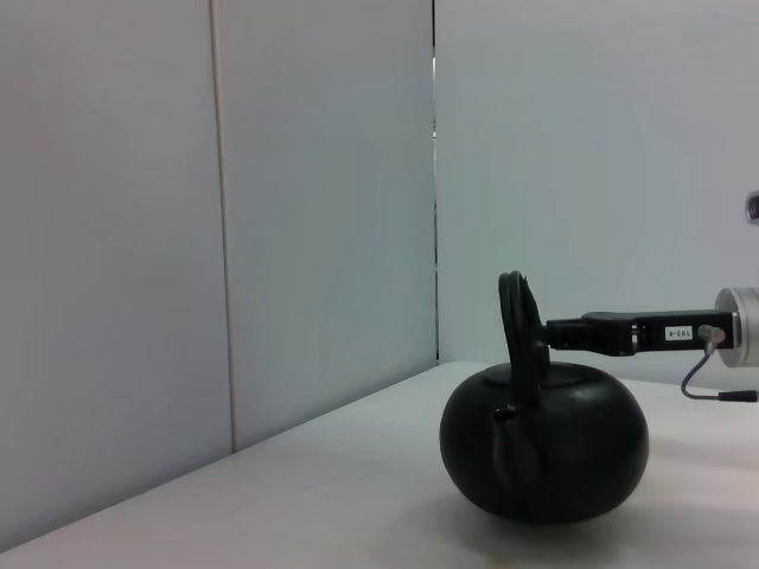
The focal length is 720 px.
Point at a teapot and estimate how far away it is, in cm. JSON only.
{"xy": [557, 455], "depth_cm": 41.3}
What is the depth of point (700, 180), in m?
0.802
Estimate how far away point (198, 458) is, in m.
0.626
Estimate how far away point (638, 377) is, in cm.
87.0
